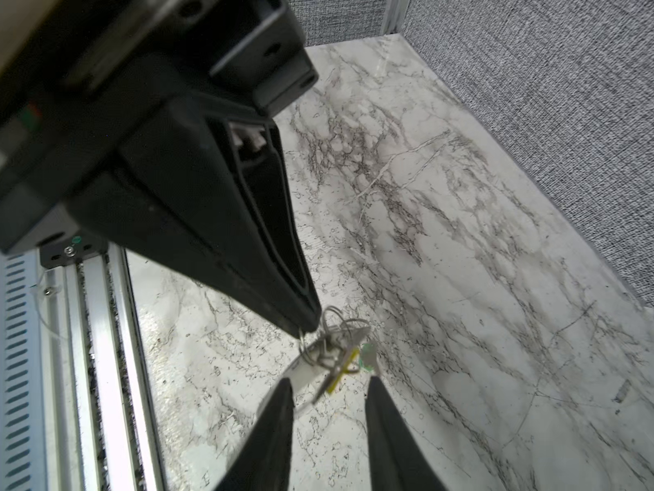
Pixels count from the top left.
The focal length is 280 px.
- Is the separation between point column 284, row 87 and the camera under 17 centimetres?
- Yes
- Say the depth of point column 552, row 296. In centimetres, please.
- Approx. 43.3 centimetres
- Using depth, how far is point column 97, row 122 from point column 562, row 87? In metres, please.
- Approx. 0.680 metres
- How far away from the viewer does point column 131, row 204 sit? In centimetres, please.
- Approx. 7.0 centimetres
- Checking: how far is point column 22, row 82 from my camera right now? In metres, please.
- Approx. 0.062 metres
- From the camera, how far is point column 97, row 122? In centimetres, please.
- Approx. 6.1 centimetres
